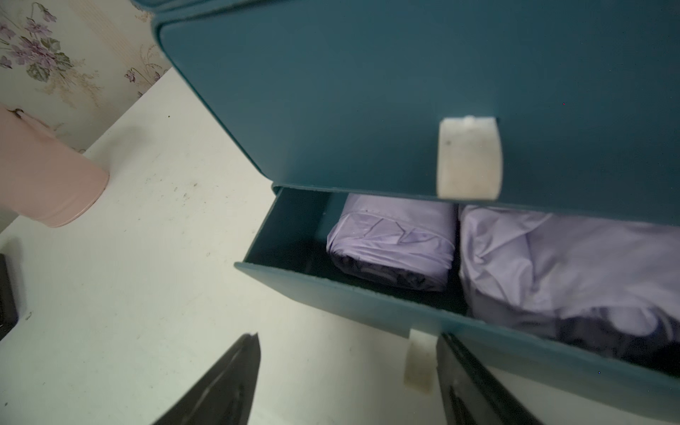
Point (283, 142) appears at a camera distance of 0.09 meters.
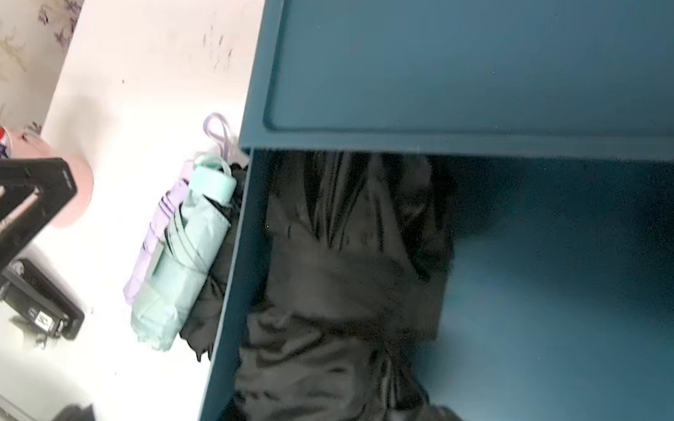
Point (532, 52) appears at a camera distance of 0.15 meters.
